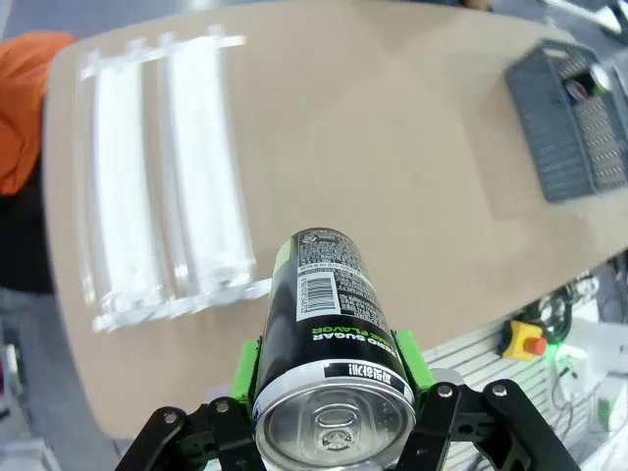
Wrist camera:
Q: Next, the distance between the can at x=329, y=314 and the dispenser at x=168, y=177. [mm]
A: 381
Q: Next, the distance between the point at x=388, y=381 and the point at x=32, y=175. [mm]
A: 1065
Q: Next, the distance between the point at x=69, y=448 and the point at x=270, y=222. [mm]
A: 1496
